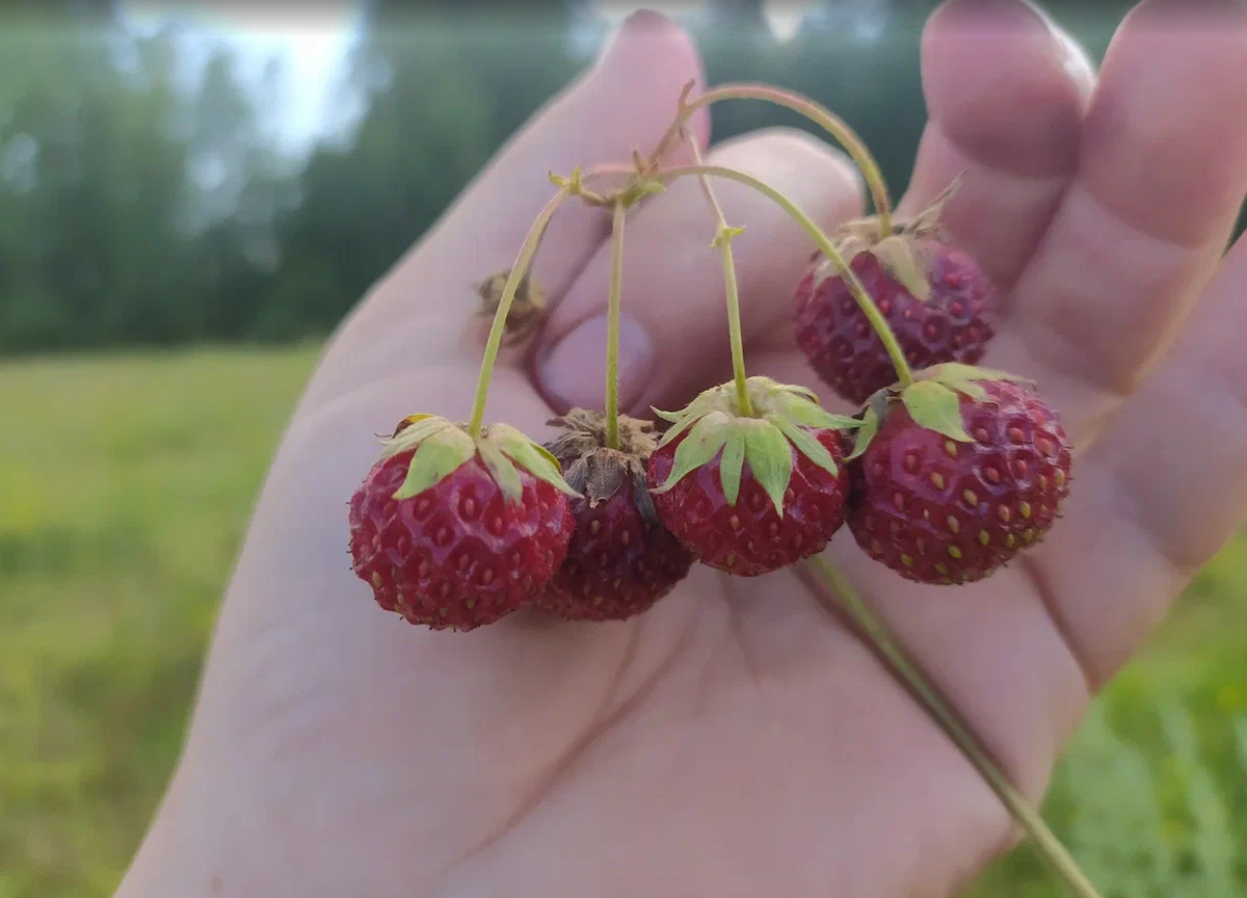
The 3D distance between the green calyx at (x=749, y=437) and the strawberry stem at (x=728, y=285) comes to 1.3 centimeters.
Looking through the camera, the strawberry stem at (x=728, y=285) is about 12.9 centimeters away.
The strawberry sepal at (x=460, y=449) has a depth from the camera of 12.3 centimeters.
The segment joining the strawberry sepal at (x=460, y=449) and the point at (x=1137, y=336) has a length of 8.3 centimeters.
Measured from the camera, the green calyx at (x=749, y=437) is 12.4 centimeters away.
